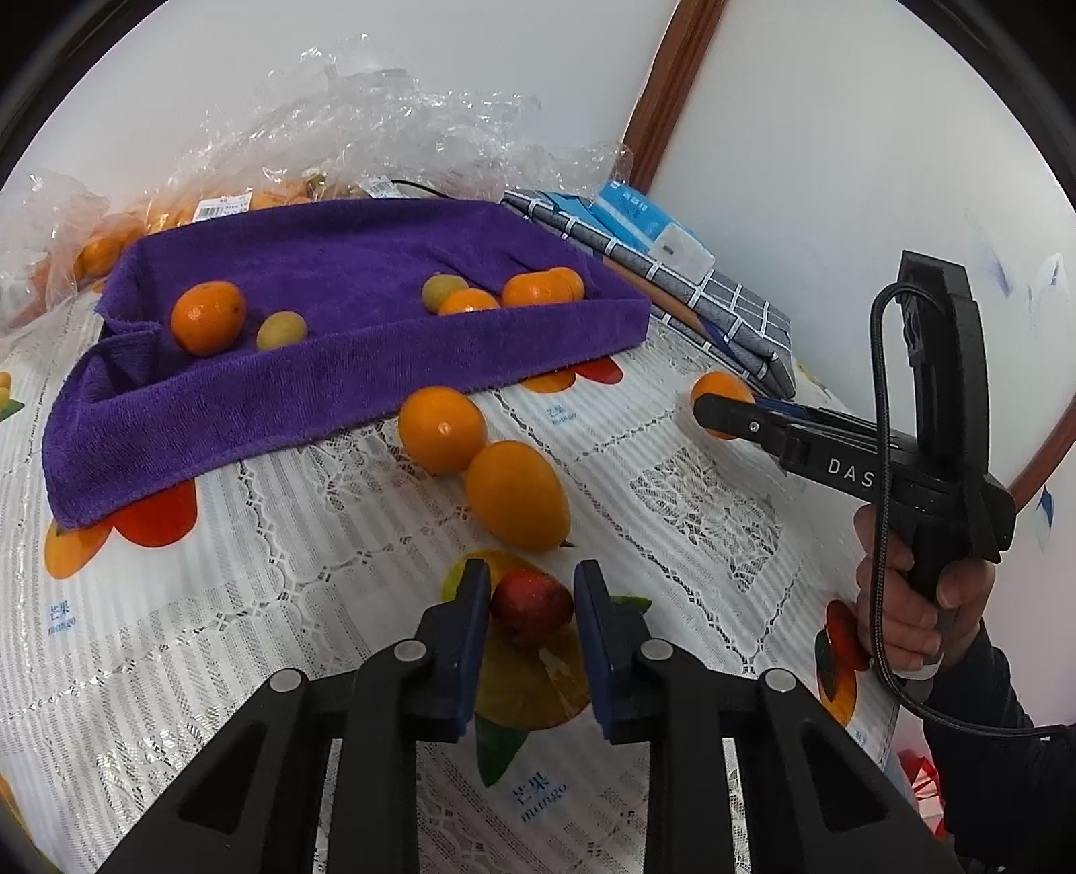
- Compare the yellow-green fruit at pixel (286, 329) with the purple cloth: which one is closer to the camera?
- The yellow-green fruit
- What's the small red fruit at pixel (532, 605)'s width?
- 0.022 m
